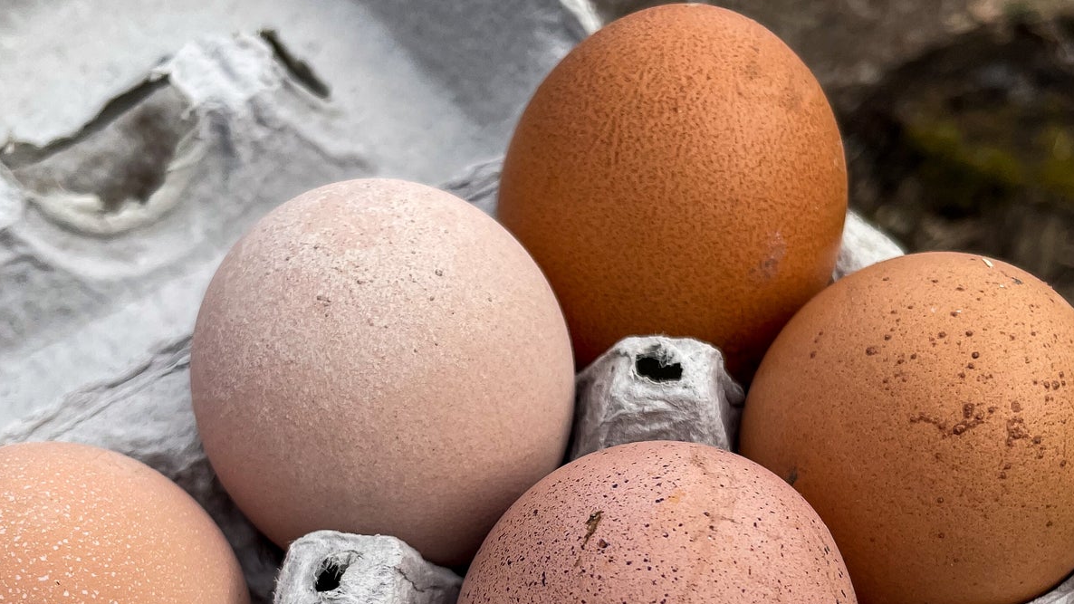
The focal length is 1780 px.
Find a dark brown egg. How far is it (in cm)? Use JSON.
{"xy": [676, 180], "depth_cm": 21.8}
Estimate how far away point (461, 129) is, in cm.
28.5
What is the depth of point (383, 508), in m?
0.210
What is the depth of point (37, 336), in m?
0.262
